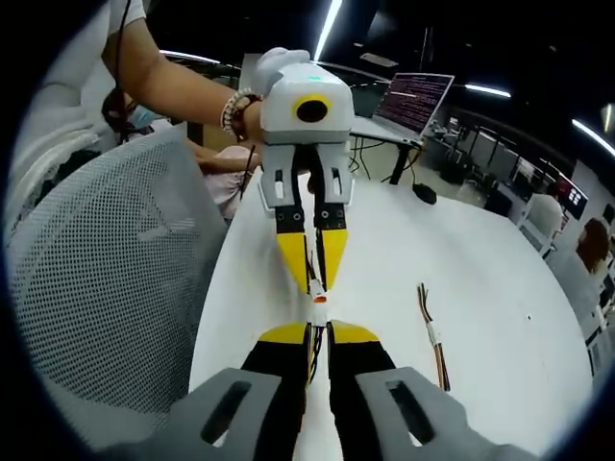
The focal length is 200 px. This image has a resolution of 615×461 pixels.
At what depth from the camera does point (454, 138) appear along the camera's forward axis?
12.011 ft

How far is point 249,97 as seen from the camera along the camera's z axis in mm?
182

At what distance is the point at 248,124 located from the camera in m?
0.189

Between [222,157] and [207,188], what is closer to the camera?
[207,188]

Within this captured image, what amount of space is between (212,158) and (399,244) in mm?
721

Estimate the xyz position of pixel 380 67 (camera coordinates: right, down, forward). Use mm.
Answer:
(1776, -4491, 3905)

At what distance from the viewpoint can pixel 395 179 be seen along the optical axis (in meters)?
0.731

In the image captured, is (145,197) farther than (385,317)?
No

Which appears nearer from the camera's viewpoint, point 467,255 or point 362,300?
point 362,300

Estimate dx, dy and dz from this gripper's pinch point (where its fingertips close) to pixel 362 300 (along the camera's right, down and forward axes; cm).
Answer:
(4.9, 2.6, 11.1)

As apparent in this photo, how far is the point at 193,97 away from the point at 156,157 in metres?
0.106

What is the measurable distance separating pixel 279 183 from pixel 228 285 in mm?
137

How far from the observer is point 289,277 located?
0.249m

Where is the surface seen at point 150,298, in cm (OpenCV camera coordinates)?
(-16.1, 6.3, 14.5)

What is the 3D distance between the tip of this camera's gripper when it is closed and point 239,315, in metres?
0.117

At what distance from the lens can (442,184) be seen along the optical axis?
3271 millimetres

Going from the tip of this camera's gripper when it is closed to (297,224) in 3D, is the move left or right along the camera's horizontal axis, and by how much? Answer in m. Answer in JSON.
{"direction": "left", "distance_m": 0.024}

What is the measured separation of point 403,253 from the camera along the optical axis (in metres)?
0.325

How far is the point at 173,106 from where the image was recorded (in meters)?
0.196

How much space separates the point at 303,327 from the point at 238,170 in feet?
2.622

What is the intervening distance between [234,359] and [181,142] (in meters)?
0.261

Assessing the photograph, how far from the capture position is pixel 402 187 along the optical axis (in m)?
0.580

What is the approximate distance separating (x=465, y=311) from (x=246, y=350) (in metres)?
0.310

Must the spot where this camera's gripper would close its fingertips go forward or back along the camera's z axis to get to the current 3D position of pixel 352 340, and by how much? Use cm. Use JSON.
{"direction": "back", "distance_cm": 4.5}

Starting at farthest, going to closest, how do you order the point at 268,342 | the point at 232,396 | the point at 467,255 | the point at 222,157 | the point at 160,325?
1. the point at 222,157
2. the point at 467,255
3. the point at 160,325
4. the point at 268,342
5. the point at 232,396

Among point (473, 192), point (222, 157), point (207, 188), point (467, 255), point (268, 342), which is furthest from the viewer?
point (473, 192)

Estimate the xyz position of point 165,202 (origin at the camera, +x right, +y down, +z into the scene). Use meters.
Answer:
(-0.165, -0.036, 0.181)
